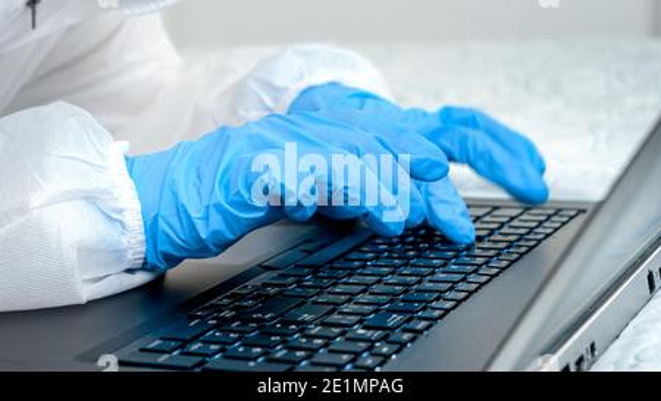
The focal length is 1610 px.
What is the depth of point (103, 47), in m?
1.374
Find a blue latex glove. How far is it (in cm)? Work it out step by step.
Location: (229, 179)
Edge pixels: (141, 203), (444, 156)
Apparent size = sqrt((444 - 141)^2 + (203 - 156)^2) = 307 px
True size ≈ 17.7 cm
Distance = focal length * true size / apparent size = 1610 * 17.7 / 307 = 92.8 cm
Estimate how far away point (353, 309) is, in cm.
83.5
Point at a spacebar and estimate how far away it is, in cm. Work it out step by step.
Location: (335, 248)
Edge pixels: (297, 265), (372, 232)
Apparent size = sqrt((372 - 297)^2 + (265 - 232)^2) = 82 px
True size ≈ 4.9 cm
Distance = focal length * true size / apparent size = 1610 * 4.9 / 82 = 96.2 cm
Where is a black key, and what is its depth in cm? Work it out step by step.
Location: (162, 360)
Edge pixels: (119, 359), (203, 362)
Apparent size = sqrt((203 - 119)^2 + (362 - 359)^2) = 84 px
True size ≈ 4.0 cm
Distance = focal length * true size / apparent size = 1610 * 4.0 / 84 = 76.7 cm
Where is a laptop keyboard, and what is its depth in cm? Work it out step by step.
Location: (348, 303)
Edge pixels: (128, 365), (578, 210)
Apparent size = sqrt((578 - 128)^2 + (365 - 210)^2) = 476 px
True size ≈ 25.0 cm
Distance = focal length * true size / apparent size = 1610 * 25.0 / 476 = 84.6 cm
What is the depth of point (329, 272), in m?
0.916
